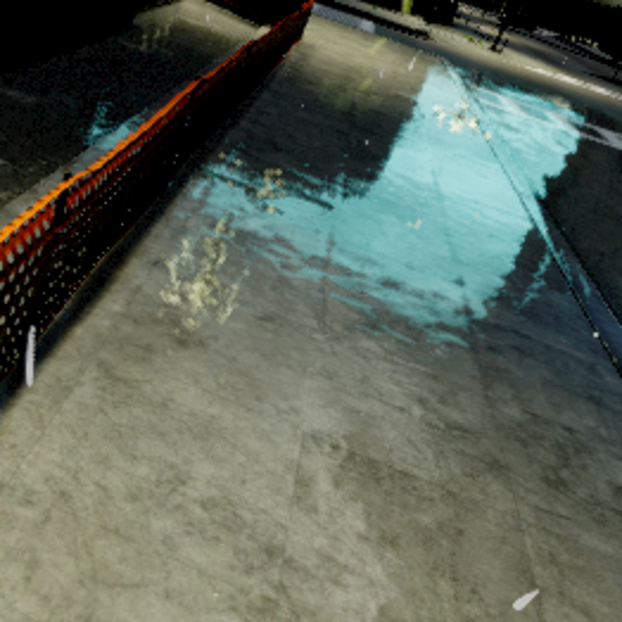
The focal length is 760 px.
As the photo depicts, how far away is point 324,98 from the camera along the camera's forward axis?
12.9 meters

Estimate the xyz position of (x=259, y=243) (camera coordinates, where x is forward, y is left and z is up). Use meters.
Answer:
(6.54, 0.46, 0.60)

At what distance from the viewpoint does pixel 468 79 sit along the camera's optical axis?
24162mm

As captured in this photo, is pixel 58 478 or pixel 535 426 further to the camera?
pixel 535 426

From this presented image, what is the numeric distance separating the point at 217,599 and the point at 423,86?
53.3ft

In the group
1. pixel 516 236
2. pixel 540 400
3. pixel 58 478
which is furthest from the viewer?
pixel 516 236

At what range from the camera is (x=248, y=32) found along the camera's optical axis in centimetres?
1773

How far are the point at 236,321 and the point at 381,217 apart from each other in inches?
138

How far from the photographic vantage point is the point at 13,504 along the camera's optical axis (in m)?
3.17

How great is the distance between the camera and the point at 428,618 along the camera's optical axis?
366 centimetres

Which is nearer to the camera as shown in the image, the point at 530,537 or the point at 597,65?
the point at 530,537

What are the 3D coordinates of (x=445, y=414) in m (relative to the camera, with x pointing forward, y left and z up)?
(5.25, -0.82, -0.63)

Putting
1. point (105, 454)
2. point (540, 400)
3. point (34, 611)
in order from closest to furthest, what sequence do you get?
point (34, 611)
point (105, 454)
point (540, 400)

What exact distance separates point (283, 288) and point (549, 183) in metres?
9.48

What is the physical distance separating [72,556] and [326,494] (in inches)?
56.2

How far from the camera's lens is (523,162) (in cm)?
1510

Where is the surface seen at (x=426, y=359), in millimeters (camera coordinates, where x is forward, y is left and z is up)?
(5822, -786, -321)

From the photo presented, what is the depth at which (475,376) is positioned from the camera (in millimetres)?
5891

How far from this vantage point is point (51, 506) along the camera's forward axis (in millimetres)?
3245

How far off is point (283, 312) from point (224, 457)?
1.80 meters

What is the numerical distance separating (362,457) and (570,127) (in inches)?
764

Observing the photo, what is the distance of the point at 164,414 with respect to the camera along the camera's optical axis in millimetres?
4086

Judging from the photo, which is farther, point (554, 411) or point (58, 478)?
point (554, 411)
